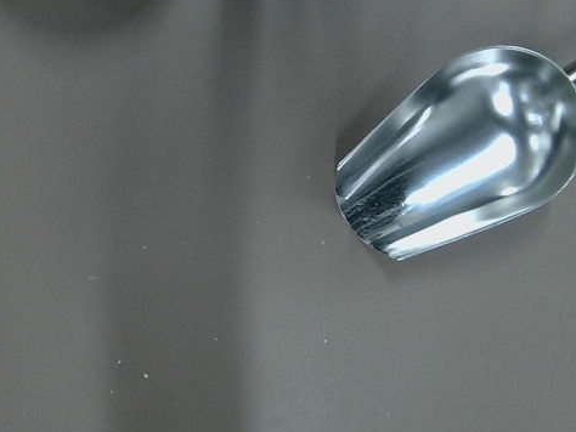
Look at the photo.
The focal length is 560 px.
* **measured depth of the metal scoop at [463, 153]:** 13.2 in
* **measured depth of the spot at pixel [203, 186]:** 14.3 in
* **measured depth of the spot at pixel [214, 357]:** 14.4 in
* **measured depth of the spot at pixel [22, 55]:** 14.3 in
* **measured depth of the spot at pixel [116, 177]:** 14.3 in
